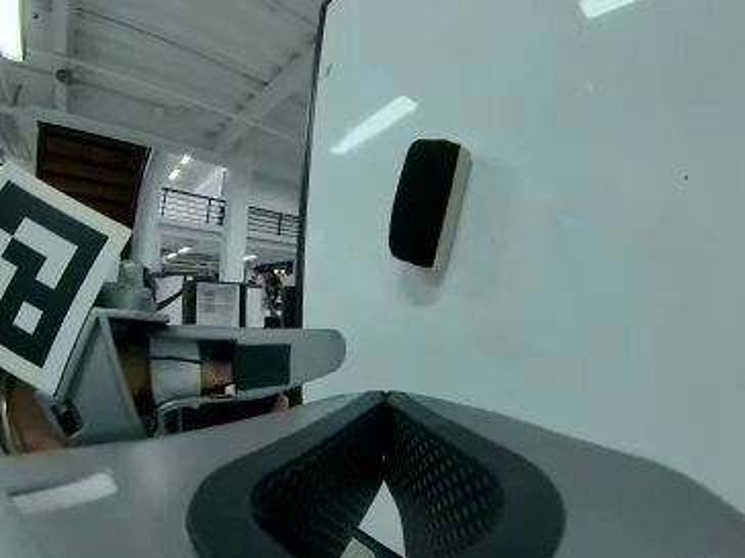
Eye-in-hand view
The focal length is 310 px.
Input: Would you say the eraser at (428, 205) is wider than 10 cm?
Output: no
